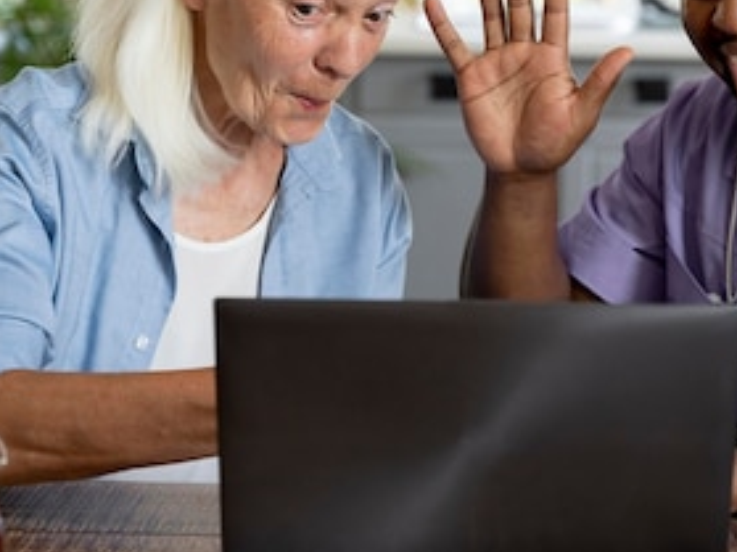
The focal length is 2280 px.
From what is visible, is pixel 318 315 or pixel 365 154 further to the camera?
pixel 365 154

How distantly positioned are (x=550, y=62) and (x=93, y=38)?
44 centimetres

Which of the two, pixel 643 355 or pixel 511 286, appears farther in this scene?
pixel 511 286

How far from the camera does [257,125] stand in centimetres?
213

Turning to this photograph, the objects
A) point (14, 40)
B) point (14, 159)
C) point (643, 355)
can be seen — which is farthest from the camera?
point (14, 40)

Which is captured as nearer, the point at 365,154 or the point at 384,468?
the point at 384,468

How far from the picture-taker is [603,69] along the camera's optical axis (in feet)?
6.77

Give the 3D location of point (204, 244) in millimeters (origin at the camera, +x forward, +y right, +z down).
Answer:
(2186, -157, -30)

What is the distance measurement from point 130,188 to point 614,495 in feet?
2.52

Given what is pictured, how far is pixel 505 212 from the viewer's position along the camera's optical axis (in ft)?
7.21

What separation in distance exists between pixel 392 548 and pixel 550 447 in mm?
132

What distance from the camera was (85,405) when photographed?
1783mm

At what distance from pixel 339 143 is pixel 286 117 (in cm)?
18

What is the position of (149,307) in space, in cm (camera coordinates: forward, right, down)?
(214, -21, 3)

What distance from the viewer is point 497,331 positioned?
147 centimetres

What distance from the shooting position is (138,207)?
2.13 m

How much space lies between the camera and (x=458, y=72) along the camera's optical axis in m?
2.10

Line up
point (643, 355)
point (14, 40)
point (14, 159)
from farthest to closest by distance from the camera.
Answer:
point (14, 40) → point (14, 159) → point (643, 355)

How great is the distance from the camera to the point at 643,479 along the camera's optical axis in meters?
1.50

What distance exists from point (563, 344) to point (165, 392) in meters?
0.42

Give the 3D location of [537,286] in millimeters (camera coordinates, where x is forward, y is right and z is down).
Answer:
(2227, 165, 10)

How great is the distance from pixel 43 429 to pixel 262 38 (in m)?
0.48

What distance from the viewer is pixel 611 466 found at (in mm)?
1497
